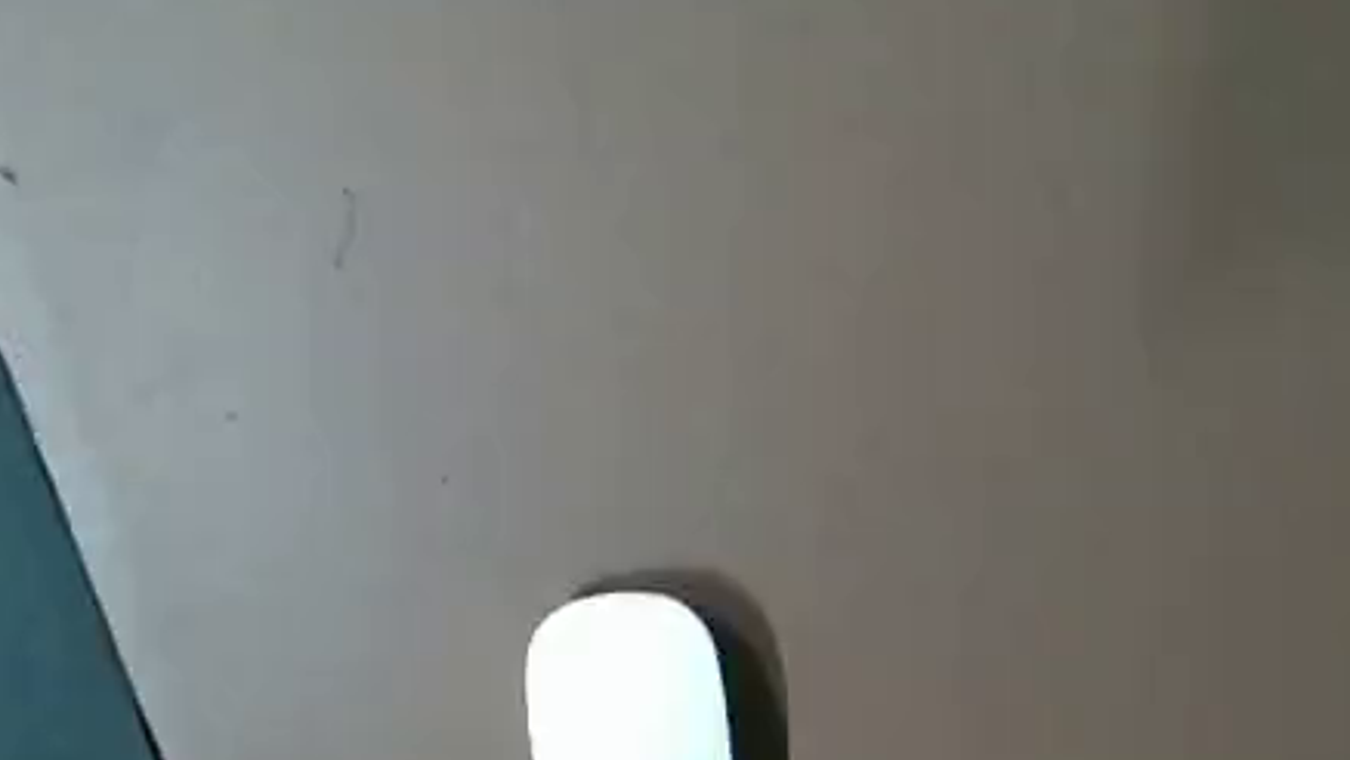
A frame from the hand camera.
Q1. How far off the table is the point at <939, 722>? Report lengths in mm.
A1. It's 0 mm up.

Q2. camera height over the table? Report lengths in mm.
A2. The camera is at 312 mm.

